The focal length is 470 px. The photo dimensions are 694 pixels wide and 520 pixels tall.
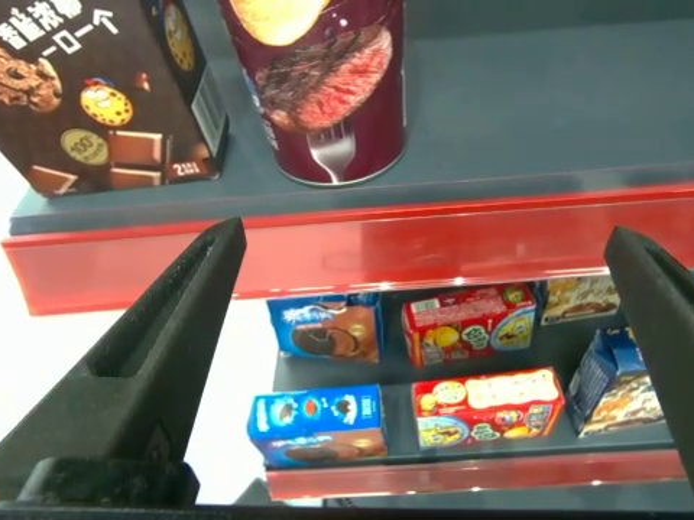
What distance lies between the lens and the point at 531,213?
0.650ft

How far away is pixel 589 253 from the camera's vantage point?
205 mm

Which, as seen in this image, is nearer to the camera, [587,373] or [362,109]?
[362,109]

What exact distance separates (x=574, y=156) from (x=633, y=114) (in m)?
0.05

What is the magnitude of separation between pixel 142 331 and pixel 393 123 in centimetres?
14.7

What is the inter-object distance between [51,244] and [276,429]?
31.5cm

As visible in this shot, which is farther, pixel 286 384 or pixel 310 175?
pixel 286 384

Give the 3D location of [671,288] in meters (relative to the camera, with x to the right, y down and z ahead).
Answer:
(0.069, 0.006, 0.094)

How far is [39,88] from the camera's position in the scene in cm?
19.4

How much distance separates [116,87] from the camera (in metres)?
0.19

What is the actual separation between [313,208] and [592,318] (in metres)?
0.51

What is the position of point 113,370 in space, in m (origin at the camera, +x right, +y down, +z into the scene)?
(-0.040, 0.019, 0.085)

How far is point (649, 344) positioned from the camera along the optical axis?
0.331 ft

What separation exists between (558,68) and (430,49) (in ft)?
0.25

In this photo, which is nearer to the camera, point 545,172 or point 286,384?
point 545,172

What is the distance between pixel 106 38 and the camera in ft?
0.59

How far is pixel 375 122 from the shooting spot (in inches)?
7.77

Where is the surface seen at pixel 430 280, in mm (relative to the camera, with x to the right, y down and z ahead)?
(39, 10, 220)

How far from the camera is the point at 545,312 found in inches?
22.85

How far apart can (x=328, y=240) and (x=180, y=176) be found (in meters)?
0.08

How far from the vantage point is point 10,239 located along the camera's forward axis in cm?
22.8
